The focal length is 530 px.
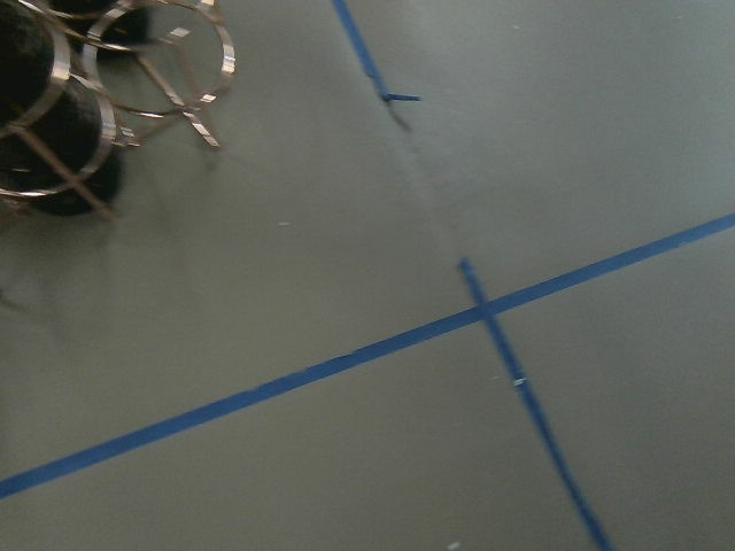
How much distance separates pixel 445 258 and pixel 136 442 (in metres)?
0.219

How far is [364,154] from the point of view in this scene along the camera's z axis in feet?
1.229

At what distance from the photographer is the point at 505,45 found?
42.4cm

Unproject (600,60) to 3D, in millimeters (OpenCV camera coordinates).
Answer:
(191, -180, 439)

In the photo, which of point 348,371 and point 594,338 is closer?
point 348,371

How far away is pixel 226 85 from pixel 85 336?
7.42 inches

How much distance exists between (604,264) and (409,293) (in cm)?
14.8

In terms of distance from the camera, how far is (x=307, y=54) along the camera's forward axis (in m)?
0.389

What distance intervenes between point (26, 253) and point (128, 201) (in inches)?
2.52

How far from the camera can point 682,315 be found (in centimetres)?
38.4

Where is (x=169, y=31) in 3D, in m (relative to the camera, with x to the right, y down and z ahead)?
(-0.140, -0.174, 0.375)

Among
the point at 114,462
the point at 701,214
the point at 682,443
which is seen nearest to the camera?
the point at 114,462

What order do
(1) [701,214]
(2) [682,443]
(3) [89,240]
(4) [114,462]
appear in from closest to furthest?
(4) [114,462] < (3) [89,240] < (2) [682,443] < (1) [701,214]

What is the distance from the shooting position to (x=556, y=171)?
399 mm

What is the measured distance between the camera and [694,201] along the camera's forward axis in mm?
415

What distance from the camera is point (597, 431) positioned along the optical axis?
345 millimetres

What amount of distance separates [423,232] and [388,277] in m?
0.041

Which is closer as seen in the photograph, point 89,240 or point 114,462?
point 114,462

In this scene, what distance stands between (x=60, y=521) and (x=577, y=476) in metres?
0.298

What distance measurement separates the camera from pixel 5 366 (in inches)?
11.66

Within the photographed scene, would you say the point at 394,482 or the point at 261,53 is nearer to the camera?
the point at 394,482

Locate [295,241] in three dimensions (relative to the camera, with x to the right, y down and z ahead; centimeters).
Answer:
(-4.7, -2.4, 34.7)

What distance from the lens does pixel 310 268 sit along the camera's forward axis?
34.3 centimetres
